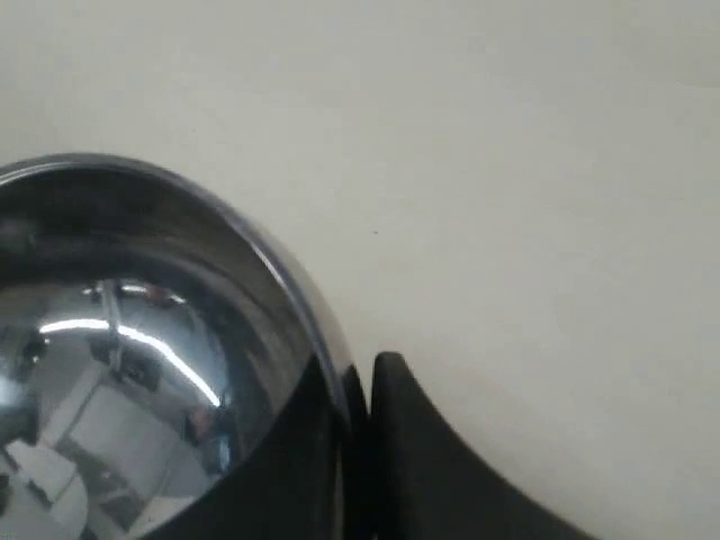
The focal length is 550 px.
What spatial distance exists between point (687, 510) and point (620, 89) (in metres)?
0.182

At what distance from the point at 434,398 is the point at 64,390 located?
14.2cm

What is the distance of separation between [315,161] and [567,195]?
12.5 cm

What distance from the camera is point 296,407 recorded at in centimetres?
9.3

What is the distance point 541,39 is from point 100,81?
0.264m

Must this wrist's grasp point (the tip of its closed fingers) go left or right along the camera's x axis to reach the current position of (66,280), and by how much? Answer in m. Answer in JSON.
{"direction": "left", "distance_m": 0.079}

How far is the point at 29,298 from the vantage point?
0.499 ft

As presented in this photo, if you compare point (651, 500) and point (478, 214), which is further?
point (478, 214)

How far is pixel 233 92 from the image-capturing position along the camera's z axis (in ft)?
1.059

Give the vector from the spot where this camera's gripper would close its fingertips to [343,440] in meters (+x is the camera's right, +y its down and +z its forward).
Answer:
(-0.002, -0.002, -0.034)

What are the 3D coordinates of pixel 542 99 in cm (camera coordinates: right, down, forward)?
(9.1, -7.3, 27.4)

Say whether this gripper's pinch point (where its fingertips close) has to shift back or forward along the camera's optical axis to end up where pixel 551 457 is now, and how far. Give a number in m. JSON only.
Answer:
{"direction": "forward", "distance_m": 0.094}

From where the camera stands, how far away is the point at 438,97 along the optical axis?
28.9 cm

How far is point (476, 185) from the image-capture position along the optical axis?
0.868 ft

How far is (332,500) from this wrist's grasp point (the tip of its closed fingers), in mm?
51

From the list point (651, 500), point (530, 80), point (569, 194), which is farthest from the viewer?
point (530, 80)

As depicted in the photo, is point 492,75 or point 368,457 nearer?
point 368,457

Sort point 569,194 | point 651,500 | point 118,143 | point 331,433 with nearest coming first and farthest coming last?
point 331,433, point 651,500, point 569,194, point 118,143

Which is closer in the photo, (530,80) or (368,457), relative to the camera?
(368,457)

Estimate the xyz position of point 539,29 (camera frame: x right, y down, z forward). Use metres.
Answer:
(0.094, -0.113, 0.291)

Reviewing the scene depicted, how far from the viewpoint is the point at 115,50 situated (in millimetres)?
359

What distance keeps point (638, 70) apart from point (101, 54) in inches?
12.43

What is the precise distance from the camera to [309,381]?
4.00 inches

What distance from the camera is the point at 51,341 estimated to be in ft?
0.490

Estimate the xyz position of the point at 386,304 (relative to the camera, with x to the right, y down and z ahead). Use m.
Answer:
(0.013, 0.026, 0.253)

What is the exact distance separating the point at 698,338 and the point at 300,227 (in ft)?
0.584

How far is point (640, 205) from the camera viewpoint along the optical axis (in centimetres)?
24.3
